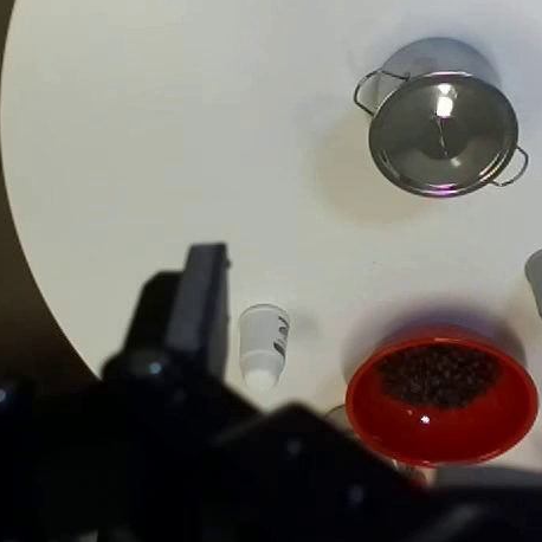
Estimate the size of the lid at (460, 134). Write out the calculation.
Physical size ~ 9.7 cm
Endpoints: (369, 134), (516, 134)
Size in the image = 516 - 369 = 147 px
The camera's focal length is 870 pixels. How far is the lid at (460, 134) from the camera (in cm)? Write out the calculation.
Distance = focal length * physical size / size in the image = 870 * 9.7 / 147 = 57.4 cm
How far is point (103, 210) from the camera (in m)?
0.751
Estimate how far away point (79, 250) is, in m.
0.783
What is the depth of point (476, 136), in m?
0.578
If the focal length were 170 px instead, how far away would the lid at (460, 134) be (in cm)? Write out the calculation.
Distance = focal length * physical size / size in the image = 170 * 9.7 / 147 = 11.2 cm
